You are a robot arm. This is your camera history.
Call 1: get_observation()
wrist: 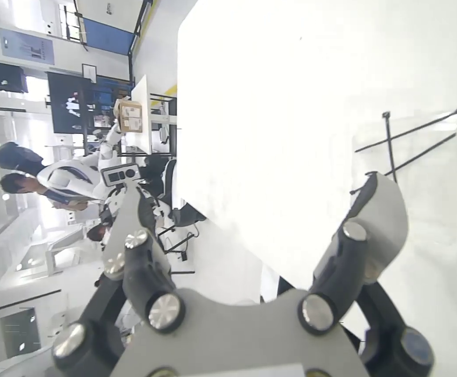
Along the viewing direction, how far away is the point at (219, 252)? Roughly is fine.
2210 mm
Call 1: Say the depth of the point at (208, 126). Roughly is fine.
521 mm
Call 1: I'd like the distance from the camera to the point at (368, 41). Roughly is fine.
182 mm
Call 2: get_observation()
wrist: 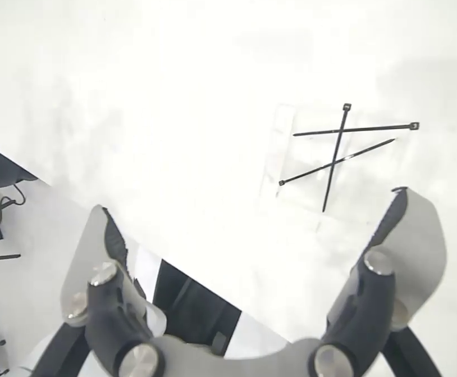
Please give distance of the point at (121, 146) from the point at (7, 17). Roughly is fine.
311 mm
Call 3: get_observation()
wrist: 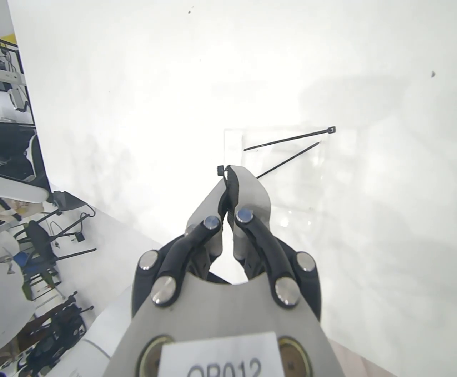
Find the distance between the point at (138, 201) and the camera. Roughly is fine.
326 mm
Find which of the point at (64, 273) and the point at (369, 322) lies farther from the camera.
The point at (64, 273)
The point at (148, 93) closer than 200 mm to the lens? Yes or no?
No
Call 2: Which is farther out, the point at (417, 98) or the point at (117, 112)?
The point at (117, 112)
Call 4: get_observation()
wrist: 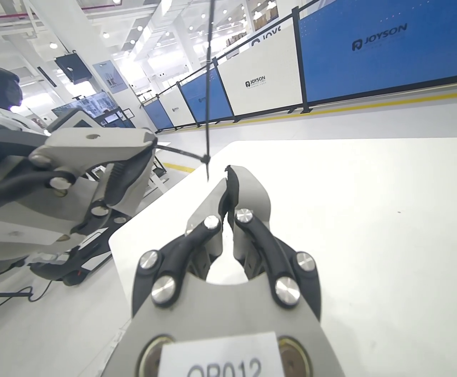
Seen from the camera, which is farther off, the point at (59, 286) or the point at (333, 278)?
The point at (59, 286)
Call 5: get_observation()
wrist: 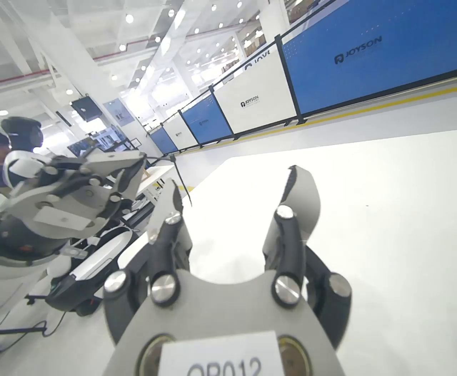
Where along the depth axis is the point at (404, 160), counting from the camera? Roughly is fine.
296 mm
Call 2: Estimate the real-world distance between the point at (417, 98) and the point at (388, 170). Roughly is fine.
55 mm
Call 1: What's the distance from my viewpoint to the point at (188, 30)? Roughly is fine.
582 mm
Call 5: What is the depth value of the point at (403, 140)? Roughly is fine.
335 mm
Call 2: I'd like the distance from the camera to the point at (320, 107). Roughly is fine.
214 mm
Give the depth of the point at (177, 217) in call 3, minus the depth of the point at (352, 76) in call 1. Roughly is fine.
82 mm
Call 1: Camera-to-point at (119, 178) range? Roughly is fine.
426 mm
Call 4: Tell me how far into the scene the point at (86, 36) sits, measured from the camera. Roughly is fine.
3681 mm
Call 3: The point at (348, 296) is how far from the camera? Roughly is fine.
178 mm
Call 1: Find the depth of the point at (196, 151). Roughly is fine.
605 mm
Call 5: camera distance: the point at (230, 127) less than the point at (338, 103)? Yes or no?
No
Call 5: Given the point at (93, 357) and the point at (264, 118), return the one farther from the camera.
The point at (264, 118)
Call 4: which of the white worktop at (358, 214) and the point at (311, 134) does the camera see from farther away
The point at (311, 134)
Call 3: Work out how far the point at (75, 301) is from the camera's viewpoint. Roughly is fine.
3386 mm
